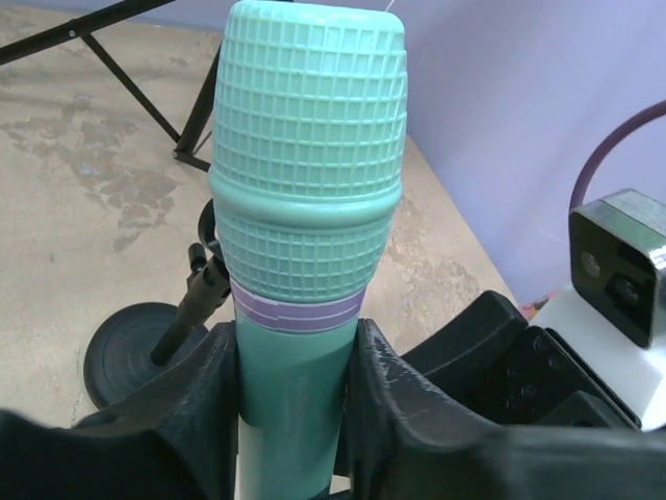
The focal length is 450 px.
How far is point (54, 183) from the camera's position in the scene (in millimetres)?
426

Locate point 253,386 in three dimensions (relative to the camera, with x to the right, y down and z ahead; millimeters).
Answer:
(-21, 36, 117)

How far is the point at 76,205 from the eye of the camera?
427mm

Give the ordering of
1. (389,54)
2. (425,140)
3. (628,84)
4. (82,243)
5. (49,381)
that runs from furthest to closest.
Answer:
(425,140) > (628,84) > (82,243) > (49,381) > (389,54)

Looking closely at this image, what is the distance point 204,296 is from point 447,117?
68.6 centimetres

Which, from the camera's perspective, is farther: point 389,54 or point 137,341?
point 137,341

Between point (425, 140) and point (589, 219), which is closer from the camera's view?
point (589, 219)

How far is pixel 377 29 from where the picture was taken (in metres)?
0.079

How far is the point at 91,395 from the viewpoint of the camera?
1.142 feet

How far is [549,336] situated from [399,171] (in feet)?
0.363

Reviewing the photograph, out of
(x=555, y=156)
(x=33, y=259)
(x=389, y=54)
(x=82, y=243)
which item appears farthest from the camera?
(x=555, y=156)

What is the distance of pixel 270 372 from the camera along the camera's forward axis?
0.368ft

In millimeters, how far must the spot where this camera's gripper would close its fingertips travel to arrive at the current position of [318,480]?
46

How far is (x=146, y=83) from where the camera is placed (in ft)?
1.829

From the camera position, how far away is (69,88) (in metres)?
0.491

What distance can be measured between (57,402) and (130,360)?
0.059m

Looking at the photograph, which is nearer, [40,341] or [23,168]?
[40,341]

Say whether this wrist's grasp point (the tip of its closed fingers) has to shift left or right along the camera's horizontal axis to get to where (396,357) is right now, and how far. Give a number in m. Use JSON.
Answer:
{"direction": "right", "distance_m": 0.026}

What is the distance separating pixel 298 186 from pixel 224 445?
59 mm

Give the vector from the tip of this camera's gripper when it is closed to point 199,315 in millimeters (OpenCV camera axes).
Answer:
(-78, 17, 148)

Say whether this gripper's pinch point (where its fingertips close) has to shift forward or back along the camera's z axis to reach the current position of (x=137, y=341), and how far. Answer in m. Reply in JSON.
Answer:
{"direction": "forward", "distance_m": 0.231}

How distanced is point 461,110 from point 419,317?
1.354 feet

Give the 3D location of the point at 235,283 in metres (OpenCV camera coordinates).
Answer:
(-0.023, 0.008, 0.105)

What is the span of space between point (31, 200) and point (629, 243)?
46.0 centimetres

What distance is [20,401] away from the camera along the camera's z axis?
1.071 ft

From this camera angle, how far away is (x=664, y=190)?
0.617 meters

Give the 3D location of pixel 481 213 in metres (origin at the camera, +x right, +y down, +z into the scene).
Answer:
(0.270, -0.067, 0.819)
